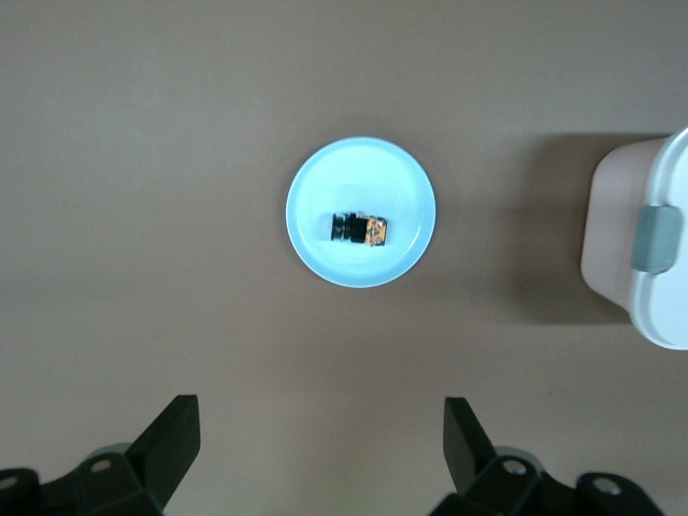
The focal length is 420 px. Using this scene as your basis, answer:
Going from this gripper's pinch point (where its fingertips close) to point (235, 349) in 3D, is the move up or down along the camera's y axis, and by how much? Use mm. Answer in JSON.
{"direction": "down", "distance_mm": 57}

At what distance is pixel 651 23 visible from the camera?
19.86 inches

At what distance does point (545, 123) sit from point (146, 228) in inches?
20.55

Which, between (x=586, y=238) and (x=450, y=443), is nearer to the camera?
(x=450, y=443)

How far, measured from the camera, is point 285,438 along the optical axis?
0.602 metres

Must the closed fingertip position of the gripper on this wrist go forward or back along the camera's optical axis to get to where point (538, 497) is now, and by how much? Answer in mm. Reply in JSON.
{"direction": "back", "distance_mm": 67}

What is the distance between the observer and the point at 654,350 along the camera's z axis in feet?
1.983

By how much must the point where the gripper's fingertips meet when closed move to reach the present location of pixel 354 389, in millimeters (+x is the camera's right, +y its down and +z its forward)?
(20, 118, 427)

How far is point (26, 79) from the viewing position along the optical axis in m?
0.480

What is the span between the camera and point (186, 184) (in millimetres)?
516

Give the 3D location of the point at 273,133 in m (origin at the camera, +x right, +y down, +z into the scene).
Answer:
(-0.090, -0.157, 0.509)

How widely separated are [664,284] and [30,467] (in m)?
0.832

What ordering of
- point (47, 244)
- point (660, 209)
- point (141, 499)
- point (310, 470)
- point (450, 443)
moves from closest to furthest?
point (141, 499)
point (450, 443)
point (660, 209)
point (47, 244)
point (310, 470)

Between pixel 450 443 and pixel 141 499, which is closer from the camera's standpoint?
pixel 141 499

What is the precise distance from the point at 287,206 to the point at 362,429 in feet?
1.113

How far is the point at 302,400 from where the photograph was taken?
590 mm

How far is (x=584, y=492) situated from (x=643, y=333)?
426 millimetres

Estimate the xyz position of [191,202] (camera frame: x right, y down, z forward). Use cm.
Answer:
(-19.5, -7.5, 52.1)

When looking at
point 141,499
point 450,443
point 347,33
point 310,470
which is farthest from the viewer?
point 310,470

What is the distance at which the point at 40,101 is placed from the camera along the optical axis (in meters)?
0.486

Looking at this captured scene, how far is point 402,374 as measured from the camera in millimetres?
590

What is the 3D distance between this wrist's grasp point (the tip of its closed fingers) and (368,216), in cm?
38.3

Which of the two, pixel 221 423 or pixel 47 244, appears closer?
pixel 47 244

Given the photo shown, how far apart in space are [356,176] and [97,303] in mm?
377

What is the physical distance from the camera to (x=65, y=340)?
55.1 cm

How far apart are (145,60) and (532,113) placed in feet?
1.550

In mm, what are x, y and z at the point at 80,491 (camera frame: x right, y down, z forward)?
(-63, 54, 97)
